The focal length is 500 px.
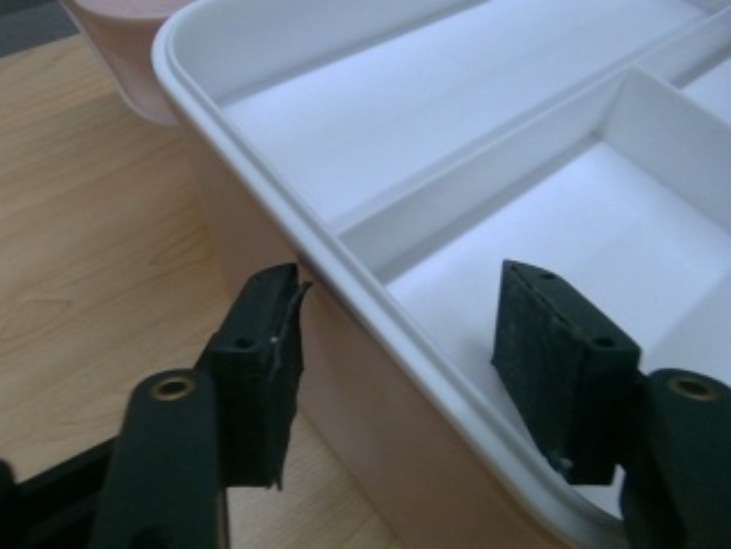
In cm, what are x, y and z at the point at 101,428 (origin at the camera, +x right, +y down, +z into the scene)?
(-10.3, 6.0, 18.9)

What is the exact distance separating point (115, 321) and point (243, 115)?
0.114 m

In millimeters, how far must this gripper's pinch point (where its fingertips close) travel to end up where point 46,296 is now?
180

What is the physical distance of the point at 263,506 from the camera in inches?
7.16

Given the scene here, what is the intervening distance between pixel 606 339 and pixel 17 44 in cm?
152.1

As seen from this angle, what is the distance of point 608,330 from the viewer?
73 millimetres

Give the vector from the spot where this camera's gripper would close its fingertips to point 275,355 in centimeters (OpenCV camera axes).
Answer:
(-1.9, 0.4, -4.1)

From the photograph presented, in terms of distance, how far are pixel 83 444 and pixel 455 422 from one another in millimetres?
172

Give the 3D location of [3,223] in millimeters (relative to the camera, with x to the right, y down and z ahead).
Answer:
(-176, -25, 233)

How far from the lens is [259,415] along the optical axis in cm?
7.0

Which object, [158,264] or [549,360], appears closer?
[549,360]

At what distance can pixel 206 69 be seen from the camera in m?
0.146

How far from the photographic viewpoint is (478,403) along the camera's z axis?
69 mm

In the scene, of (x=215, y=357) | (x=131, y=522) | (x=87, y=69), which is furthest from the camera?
(x=87, y=69)

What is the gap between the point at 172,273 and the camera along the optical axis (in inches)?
9.04

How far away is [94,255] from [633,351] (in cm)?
23.1

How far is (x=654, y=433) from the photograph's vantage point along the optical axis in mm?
61

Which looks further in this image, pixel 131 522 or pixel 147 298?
pixel 147 298

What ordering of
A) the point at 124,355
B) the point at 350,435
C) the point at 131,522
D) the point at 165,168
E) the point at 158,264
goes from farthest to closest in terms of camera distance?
1. the point at 165,168
2. the point at 158,264
3. the point at 124,355
4. the point at 350,435
5. the point at 131,522

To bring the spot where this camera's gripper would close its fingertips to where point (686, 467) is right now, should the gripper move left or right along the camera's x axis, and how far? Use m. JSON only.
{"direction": "right", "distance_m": 0.029}

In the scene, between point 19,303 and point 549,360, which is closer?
point 549,360

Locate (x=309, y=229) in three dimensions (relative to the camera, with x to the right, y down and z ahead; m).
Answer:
(-0.010, -0.008, 0.087)

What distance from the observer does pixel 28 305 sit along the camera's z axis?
8.36 inches

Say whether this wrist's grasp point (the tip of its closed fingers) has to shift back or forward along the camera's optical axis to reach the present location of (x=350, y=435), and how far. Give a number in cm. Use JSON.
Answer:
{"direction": "forward", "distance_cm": 3.7}

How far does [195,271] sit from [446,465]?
17.9cm

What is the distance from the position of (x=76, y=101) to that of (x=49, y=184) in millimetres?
65

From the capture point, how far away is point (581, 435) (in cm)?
7.3
